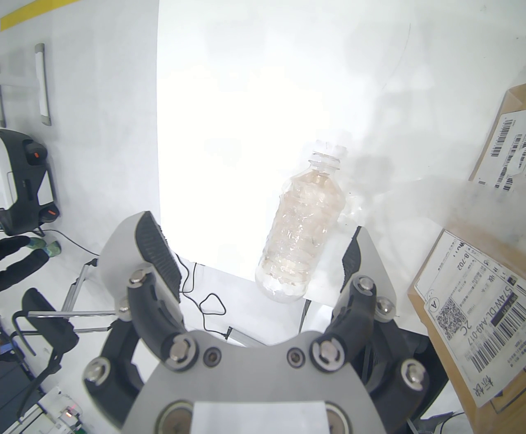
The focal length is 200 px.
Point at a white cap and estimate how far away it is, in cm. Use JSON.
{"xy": [326, 148], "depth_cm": 21.8}
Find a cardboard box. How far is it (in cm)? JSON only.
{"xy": [459, 268], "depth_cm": 16.6}
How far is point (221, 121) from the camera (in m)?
0.243
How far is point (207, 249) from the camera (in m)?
0.316
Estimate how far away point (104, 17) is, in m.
0.858
